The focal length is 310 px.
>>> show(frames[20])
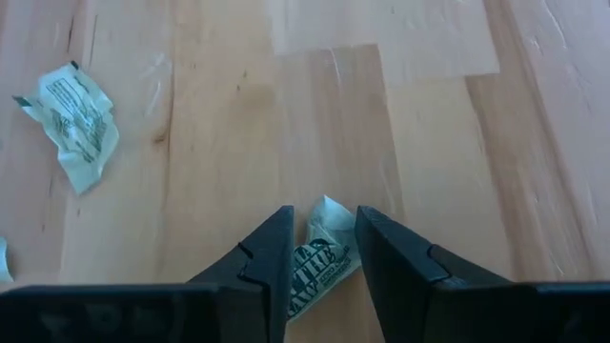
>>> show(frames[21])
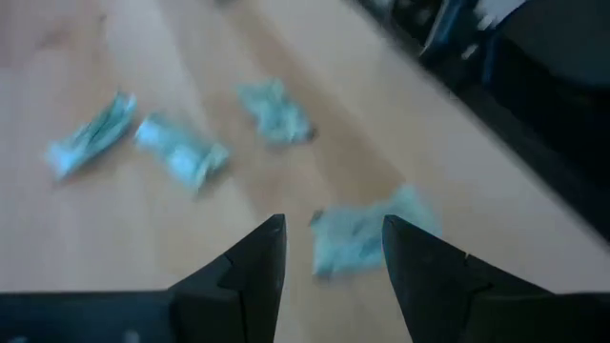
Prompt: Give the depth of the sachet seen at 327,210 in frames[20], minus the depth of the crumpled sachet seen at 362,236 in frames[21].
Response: -4.4 centimetres

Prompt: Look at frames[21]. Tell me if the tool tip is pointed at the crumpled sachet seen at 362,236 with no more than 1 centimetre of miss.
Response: no

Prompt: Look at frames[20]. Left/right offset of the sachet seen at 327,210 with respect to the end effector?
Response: left 0.3 centimetres

